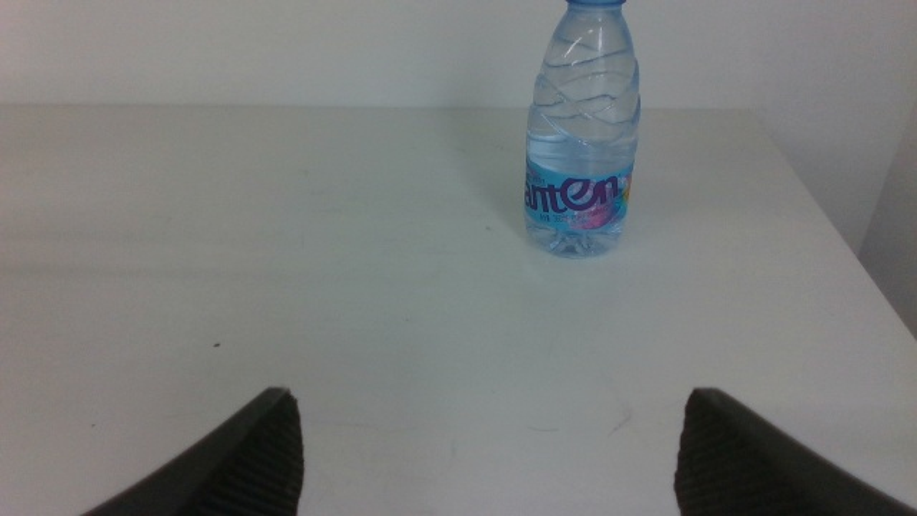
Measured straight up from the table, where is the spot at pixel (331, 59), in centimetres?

It's 4.4 cm up.

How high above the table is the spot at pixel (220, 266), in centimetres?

Its height is 0.0 cm.

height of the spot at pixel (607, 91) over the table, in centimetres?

Its height is 10.8 cm.

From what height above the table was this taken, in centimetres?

The camera is at 23.5 cm.

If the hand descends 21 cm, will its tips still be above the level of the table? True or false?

false

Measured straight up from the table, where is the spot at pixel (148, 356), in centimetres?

It's 0.0 cm up.

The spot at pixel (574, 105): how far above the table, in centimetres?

It's 10.0 cm up.

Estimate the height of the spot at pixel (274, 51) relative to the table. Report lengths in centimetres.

It's 5.0 cm up.

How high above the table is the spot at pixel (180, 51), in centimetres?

It's 4.9 cm up.

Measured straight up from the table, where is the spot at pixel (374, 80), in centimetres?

Its height is 2.4 cm.

